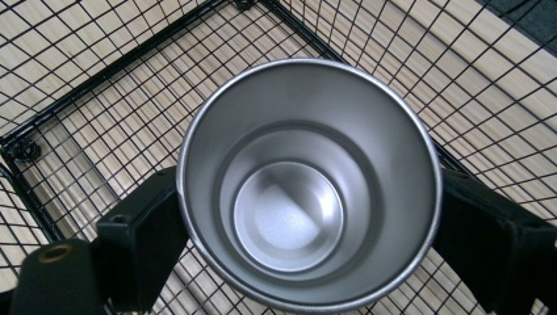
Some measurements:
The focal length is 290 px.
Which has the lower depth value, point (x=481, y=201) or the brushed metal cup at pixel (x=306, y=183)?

point (x=481, y=201)

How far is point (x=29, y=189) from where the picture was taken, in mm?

168

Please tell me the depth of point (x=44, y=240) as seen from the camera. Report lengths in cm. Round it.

16

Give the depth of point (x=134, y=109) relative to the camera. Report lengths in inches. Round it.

7

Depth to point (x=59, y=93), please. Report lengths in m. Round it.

0.19

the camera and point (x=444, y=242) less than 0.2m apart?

Yes

